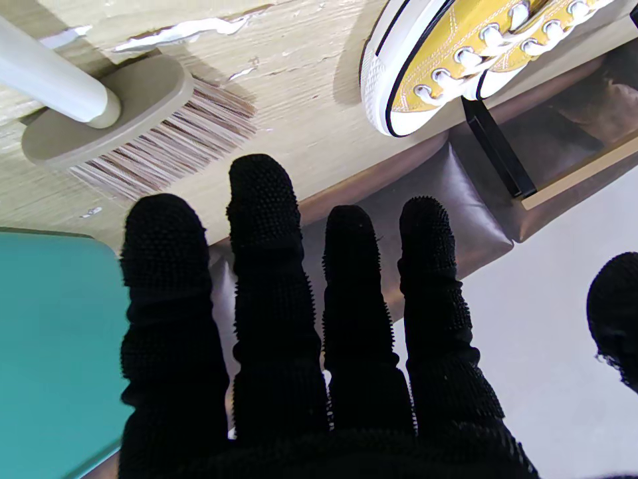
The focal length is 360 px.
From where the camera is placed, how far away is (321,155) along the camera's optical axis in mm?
394

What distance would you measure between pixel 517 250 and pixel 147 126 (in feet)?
1.86

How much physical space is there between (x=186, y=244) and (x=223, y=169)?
0.23 meters

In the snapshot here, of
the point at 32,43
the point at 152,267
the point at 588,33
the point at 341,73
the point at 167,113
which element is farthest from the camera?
the point at 588,33

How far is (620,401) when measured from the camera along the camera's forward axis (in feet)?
1.71

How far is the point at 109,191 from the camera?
0.25 metres

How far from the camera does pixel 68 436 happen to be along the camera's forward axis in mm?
184

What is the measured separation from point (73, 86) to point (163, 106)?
0.112 feet

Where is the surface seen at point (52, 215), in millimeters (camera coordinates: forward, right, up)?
(243, -169, 15)

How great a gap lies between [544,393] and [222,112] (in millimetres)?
581

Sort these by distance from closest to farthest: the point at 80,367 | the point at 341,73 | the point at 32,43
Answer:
the point at 32,43
the point at 80,367
the point at 341,73

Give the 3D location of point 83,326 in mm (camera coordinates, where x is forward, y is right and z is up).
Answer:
(229, -141, -52)

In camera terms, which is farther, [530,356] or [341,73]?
[530,356]

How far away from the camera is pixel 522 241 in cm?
56.3

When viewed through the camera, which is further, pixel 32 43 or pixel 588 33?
pixel 588 33

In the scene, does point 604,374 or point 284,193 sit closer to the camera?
point 284,193

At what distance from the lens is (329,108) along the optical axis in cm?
30.1

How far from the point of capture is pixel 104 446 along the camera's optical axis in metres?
0.20

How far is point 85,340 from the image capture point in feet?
0.74

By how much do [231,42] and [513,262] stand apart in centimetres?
53.6

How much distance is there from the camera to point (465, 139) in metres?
0.59

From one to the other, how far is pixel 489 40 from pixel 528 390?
0.52 m

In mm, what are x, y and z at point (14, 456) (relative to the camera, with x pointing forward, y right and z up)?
(161, -128, -91)
